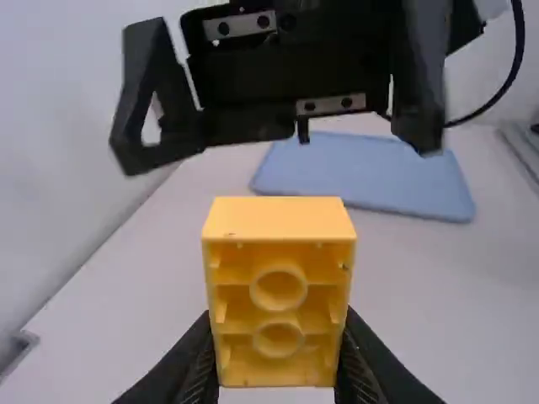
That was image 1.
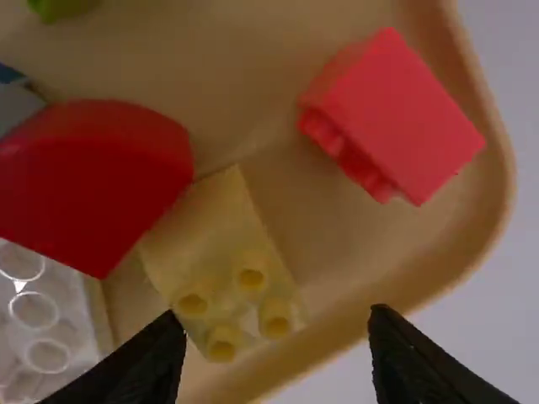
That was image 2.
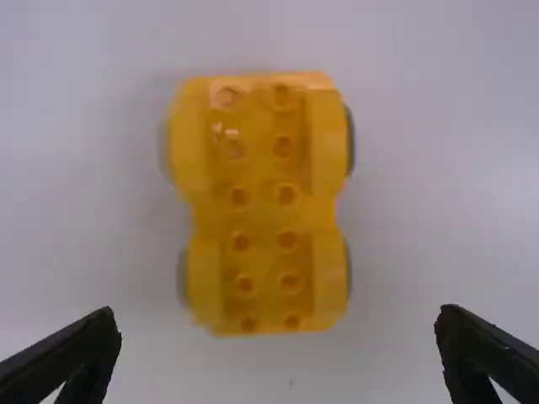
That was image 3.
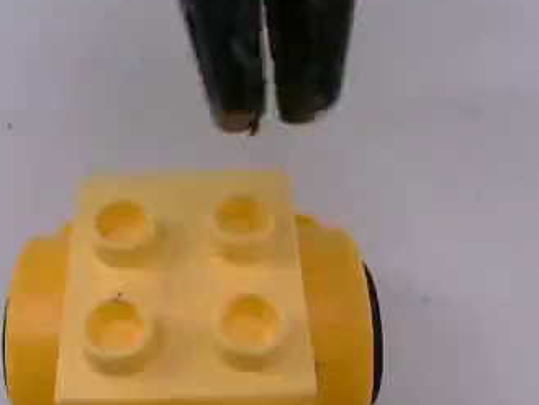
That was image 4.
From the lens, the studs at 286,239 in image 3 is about 12 centimeters away.
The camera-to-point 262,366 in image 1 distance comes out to 9 centimeters.
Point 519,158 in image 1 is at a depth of 70 centimeters.
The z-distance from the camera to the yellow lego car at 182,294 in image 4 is 9 centimeters.
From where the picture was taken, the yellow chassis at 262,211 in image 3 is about 11 centimeters away.
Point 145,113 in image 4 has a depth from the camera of 17 centimeters.
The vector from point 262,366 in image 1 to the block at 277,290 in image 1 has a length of 2 centimeters.
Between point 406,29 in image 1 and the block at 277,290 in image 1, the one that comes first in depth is the block at 277,290 in image 1.
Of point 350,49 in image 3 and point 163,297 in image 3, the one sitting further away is point 163,297 in image 3.
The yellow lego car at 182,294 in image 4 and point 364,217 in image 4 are 7 centimeters apart.
